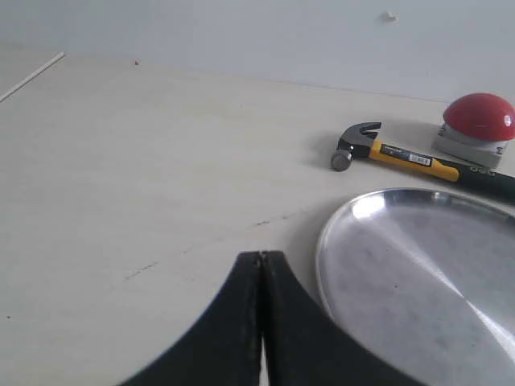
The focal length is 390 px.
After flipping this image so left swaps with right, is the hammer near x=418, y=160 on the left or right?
left
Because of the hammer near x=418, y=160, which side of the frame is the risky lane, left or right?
right
